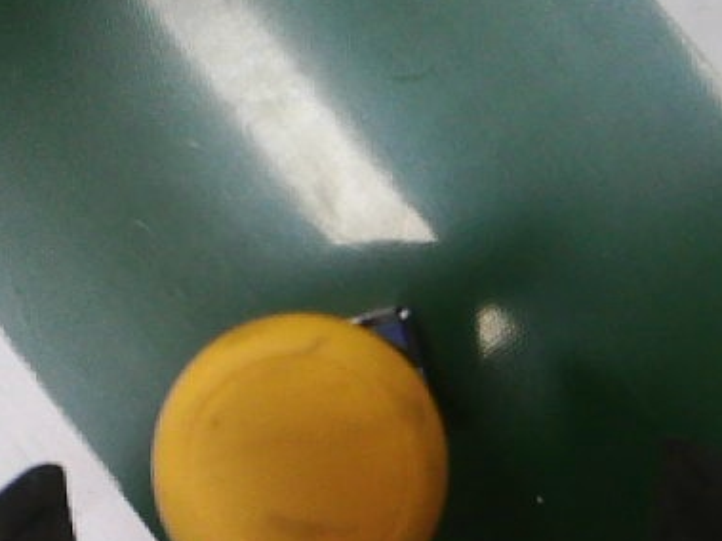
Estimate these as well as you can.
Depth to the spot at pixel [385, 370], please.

Roughly 12.4 centimetres

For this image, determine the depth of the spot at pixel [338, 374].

Roughly 12.2 centimetres

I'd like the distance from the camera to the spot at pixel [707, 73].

Roughly 18.9 centimetres

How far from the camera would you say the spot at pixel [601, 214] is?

Roughly 19.1 centimetres

